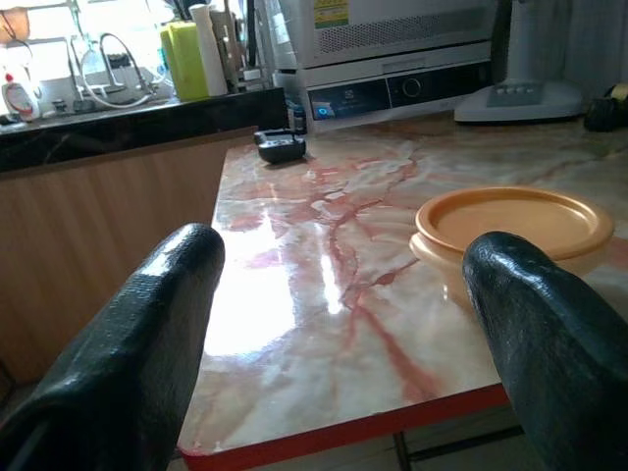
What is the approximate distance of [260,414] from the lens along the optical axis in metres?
0.207

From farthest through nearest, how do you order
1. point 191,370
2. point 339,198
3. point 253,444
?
point 339,198 > point 253,444 > point 191,370

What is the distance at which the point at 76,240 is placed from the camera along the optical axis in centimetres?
107.9

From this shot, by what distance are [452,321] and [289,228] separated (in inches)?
8.71

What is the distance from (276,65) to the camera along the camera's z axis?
3.736 feet

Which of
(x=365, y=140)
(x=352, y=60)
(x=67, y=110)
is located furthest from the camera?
(x=67, y=110)

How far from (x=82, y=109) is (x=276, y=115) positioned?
0.734 metres

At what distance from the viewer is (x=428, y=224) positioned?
11.00 inches

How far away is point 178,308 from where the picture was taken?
0.072m

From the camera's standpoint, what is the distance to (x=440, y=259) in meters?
0.262

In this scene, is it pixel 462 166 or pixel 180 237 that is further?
pixel 462 166

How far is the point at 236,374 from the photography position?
0.236m

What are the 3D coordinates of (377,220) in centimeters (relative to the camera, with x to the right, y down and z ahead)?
(6.5, -1.4, 42.1)

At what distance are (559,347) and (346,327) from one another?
0.672ft

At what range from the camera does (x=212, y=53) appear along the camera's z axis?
1.020 metres

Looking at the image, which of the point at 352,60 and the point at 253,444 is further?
the point at 352,60

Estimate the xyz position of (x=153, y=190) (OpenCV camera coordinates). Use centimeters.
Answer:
(-43.4, -11.3, 106.5)

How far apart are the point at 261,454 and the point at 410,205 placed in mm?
315

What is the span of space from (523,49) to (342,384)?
2.710 feet

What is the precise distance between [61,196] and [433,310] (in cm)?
106.5

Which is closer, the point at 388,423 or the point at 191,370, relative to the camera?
the point at 191,370

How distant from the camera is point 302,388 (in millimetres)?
220

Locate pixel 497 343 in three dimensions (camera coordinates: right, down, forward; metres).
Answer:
(0.040, 0.024, 0.087)
